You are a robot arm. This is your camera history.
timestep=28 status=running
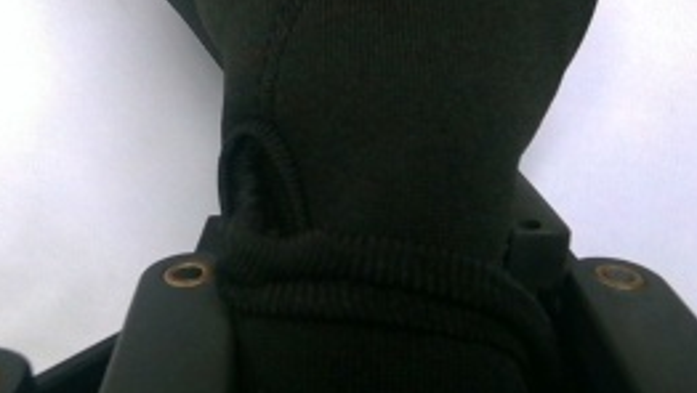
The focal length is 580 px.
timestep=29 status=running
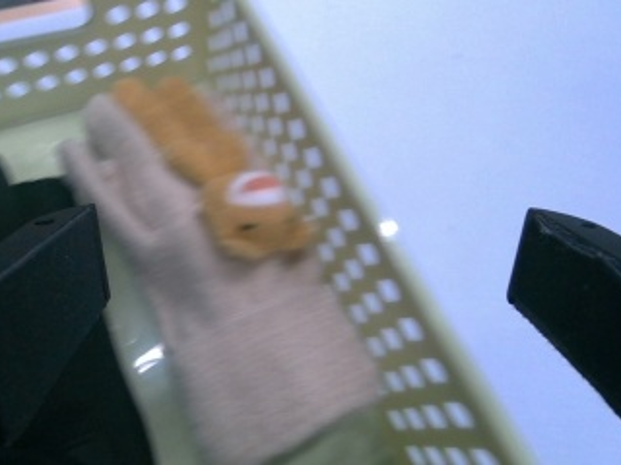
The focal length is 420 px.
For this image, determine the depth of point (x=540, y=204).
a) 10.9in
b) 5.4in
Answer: a)
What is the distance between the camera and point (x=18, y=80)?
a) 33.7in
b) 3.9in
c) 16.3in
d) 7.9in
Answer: d)
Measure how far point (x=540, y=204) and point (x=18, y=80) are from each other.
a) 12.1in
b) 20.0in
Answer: a)
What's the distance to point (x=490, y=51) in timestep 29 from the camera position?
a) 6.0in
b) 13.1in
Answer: b)
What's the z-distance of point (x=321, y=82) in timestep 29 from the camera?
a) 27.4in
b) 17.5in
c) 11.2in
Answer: c)
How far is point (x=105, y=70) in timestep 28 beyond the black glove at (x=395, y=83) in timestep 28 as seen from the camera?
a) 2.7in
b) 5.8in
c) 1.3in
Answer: a)
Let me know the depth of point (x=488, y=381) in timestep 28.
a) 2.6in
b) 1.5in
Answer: a)
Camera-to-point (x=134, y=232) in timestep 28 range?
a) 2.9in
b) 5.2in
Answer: b)
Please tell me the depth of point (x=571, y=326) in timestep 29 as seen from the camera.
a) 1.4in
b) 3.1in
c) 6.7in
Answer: b)
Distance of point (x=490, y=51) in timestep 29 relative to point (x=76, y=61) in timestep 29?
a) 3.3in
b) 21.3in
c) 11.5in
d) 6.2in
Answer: c)
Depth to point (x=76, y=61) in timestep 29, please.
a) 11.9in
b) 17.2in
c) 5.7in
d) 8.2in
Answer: d)
